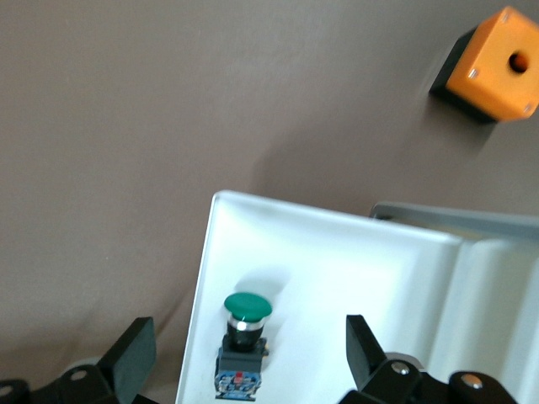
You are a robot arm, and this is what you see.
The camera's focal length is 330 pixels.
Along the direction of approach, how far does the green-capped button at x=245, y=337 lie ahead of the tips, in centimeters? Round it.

Depth-wise, along the approach, the green-capped button at x=245, y=337 lies in front of the fingers by 8 cm.

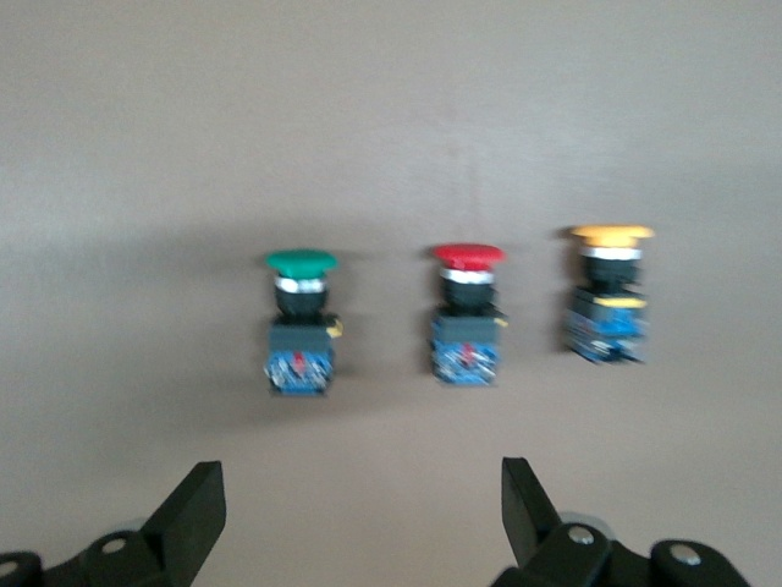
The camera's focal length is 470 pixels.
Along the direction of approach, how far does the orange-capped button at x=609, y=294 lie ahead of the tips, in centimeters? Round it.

Depth-wise, along the approach, the orange-capped button at x=609, y=294 lies in front of the fingers by 10 cm.

